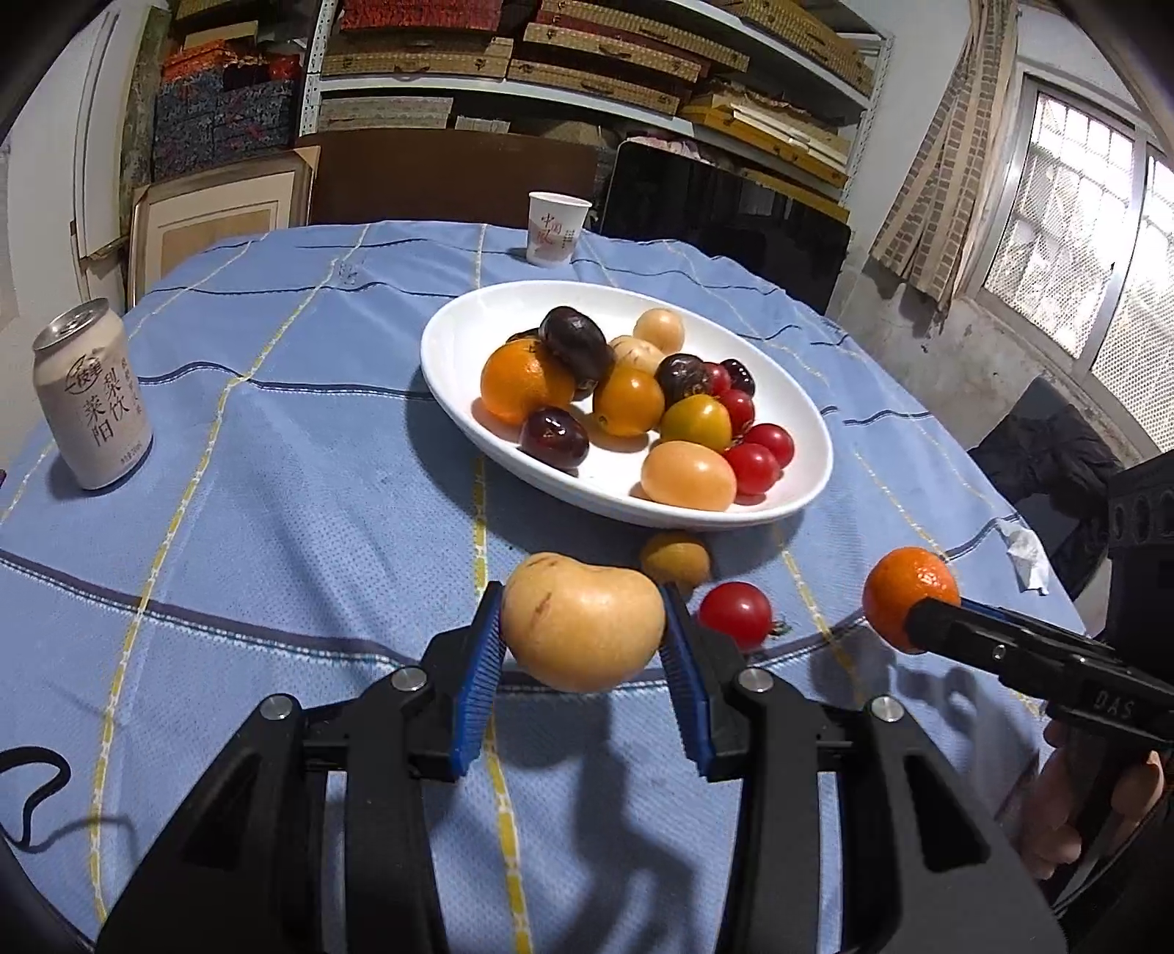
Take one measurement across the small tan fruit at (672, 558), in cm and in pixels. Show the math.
True span ≈ 3.1 cm
Edge pixels: (643, 546), (711, 574)
Span in the image = √((711 − 643)² + (574 − 546)²) = 74 px
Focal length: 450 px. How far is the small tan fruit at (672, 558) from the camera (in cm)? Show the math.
Depth = focal length × true span / span in the image = 450 × 3.1 / 74 = 18.9 cm
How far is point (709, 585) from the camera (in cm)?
19.4
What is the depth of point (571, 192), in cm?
113.8
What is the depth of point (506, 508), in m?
0.201
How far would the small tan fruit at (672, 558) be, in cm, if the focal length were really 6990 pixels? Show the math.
Depth = focal length × true span / span in the image = 6990 × 3.1 / 74 = 292.8 cm
